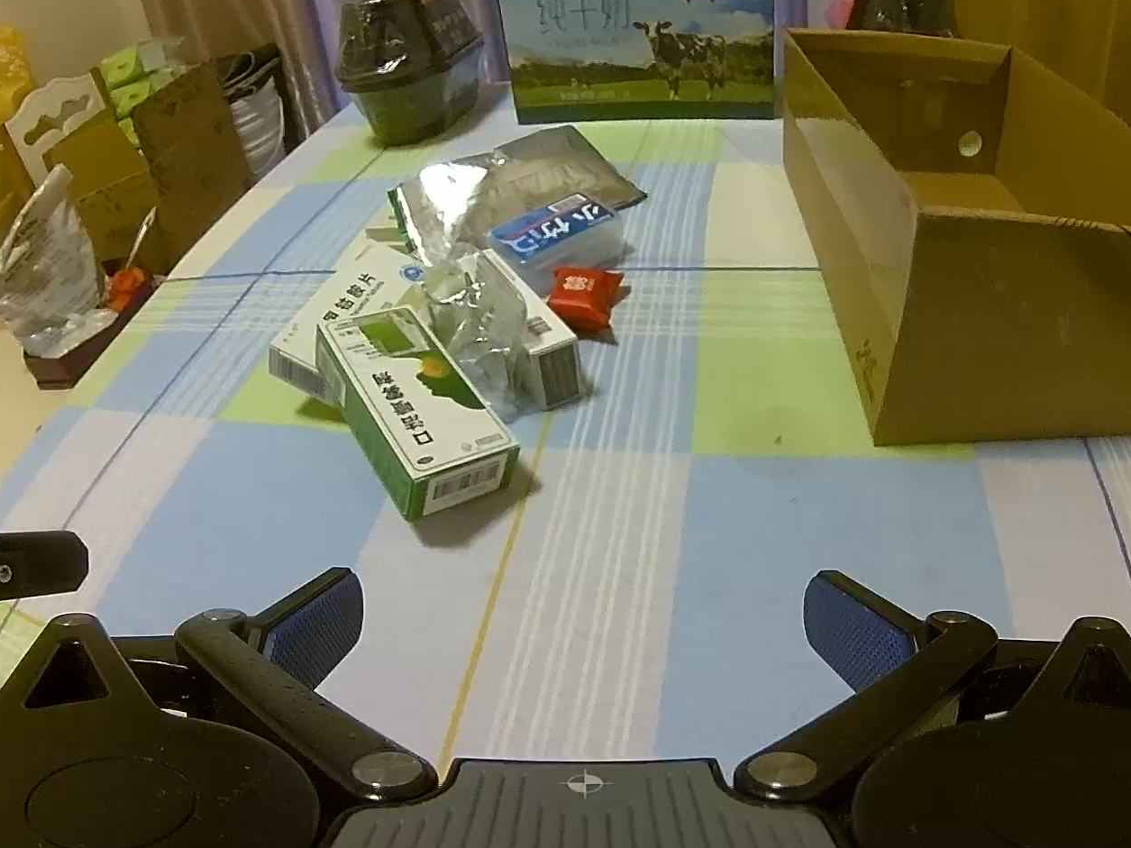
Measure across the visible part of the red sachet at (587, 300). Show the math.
True size ≈ 4.0 cm
Endpoints: (551, 289), (613, 308)
Size in the image = √((613 − 551)² + (308 − 289)²) = 65 px
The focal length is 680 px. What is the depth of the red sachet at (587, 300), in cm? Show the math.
Depth = focal length × true size / size in the image = 680 × 4.0 / 65 = 41.8 cm
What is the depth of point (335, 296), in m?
0.38
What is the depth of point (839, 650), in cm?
11.1
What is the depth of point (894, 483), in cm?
29.7
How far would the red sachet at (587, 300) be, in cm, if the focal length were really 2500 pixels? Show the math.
Depth = focal length × true size / size in the image = 2500 × 4.0 / 65 = 153.8 cm
